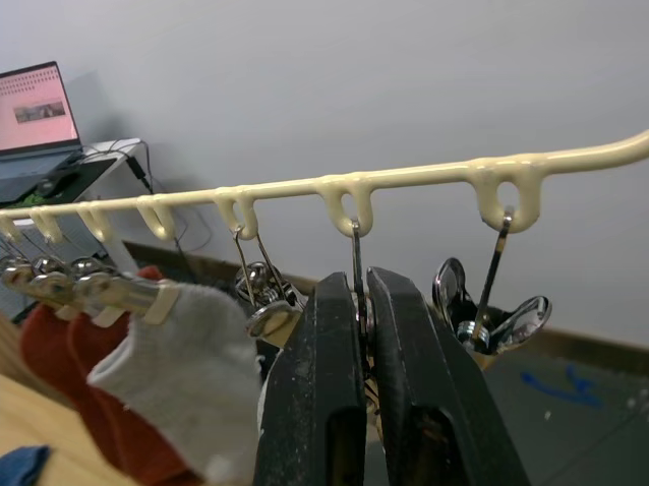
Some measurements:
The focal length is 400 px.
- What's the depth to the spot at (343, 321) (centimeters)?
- 7.4 cm
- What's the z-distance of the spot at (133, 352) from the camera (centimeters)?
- 18.0 cm
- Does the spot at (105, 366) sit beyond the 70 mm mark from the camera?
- yes
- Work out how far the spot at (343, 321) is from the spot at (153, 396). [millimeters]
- 160 mm
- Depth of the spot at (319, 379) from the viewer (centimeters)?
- 6.3 cm
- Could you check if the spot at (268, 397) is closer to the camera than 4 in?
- yes
